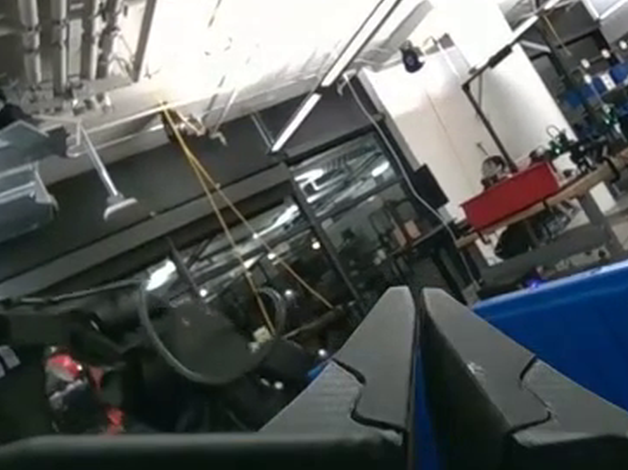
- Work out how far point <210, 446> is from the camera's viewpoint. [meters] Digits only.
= 0.04
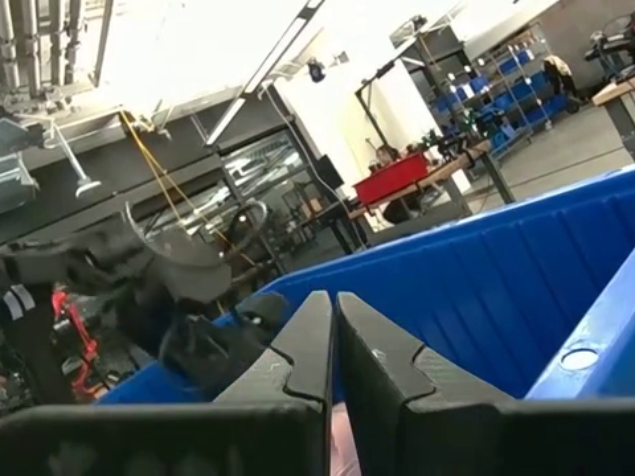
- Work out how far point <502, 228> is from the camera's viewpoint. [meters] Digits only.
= 0.33
